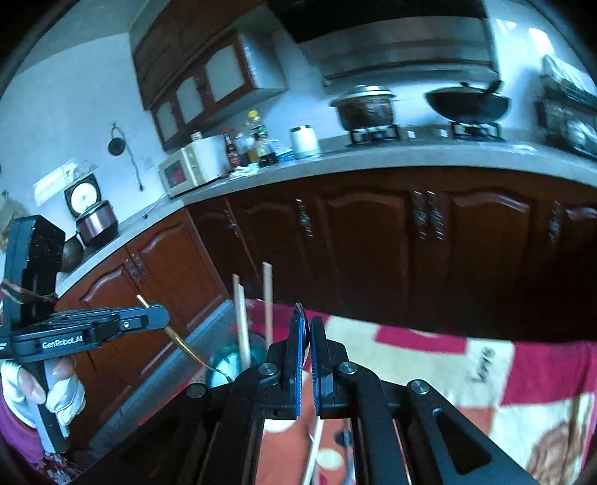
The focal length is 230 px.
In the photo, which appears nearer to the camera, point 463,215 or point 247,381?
point 247,381

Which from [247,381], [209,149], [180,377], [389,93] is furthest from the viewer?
[209,149]

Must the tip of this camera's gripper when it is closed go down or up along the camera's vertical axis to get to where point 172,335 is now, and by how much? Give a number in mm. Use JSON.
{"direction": "down", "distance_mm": 28}

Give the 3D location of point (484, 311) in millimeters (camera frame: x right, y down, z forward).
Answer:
(644, 162, 609)

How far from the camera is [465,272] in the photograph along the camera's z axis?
0.59m

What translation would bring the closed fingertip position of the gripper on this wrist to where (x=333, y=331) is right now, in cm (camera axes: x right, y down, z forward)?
(5.9, 8.3, 27.5)

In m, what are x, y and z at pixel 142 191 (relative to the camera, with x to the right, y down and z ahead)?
(-1.168, -0.545, 1.343)

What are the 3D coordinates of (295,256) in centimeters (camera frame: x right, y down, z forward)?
(-2.1, -3.7, 95.0)

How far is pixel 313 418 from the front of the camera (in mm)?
312

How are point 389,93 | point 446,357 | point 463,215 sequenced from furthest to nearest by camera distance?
point 389,93 > point 463,215 > point 446,357

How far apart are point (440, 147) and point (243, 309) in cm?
56.6

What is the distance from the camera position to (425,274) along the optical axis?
67.6cm

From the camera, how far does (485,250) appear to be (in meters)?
0.51

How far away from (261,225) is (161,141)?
1.30 meters

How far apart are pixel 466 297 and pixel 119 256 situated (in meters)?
1.49

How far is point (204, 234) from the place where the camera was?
1.23 meters

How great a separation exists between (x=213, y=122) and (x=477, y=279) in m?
1.65

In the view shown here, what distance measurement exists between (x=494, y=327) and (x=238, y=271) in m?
1.26

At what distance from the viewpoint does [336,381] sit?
7.7 centimetres

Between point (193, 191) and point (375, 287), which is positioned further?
point (193, 191)

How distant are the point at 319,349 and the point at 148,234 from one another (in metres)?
1.23

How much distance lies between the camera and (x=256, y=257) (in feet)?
3.59

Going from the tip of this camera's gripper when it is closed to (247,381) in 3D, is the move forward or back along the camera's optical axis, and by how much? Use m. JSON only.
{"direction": "back", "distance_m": 0.057}

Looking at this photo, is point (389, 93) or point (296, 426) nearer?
point (296, 426)

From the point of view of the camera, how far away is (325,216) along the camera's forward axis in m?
0.76

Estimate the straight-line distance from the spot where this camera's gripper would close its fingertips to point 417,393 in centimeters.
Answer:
7.7

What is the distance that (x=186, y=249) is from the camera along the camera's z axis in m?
1.21
